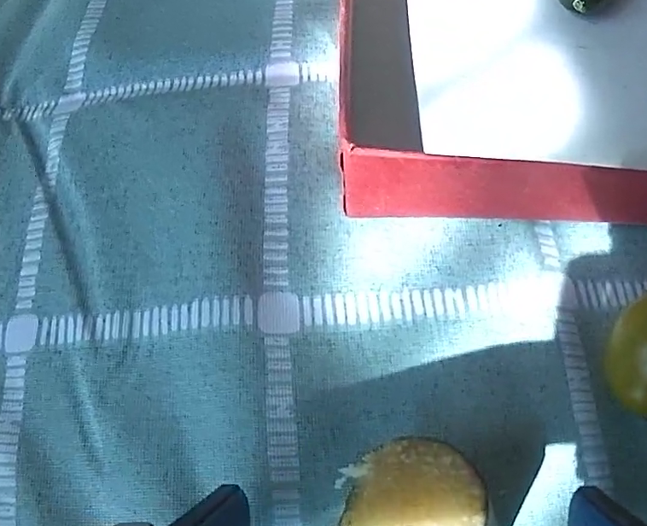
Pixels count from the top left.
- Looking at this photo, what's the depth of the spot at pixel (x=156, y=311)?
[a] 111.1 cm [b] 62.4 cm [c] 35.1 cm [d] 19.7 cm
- [d] 19.7 cm
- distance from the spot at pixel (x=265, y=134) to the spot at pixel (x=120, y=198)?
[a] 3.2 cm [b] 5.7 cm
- [b] 5.7 cm
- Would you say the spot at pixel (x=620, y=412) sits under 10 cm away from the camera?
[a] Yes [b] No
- [b] No
